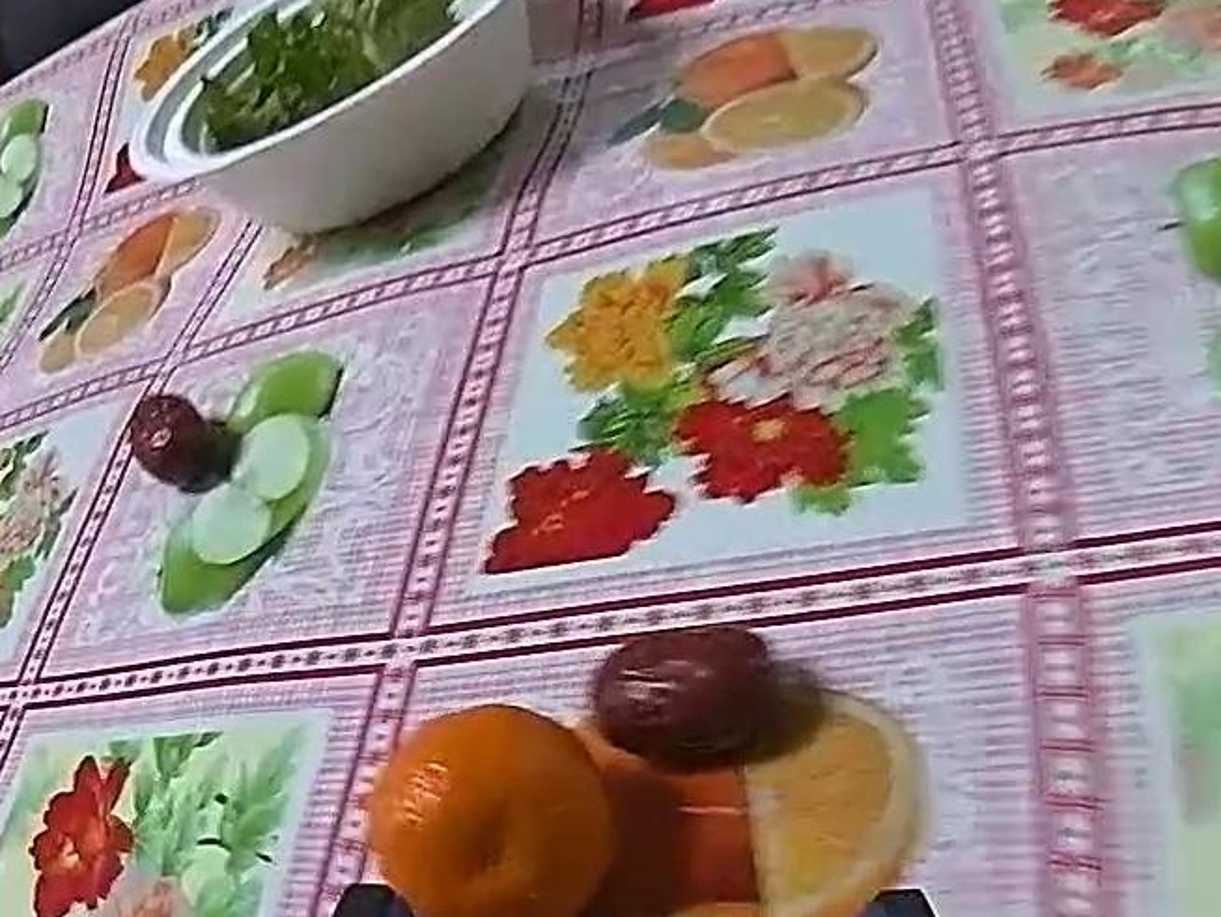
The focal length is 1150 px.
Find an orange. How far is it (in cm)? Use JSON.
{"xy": [488, 804], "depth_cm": 15.7}
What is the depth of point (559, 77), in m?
0.36
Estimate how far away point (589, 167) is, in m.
0.31
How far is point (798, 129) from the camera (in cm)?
28.4
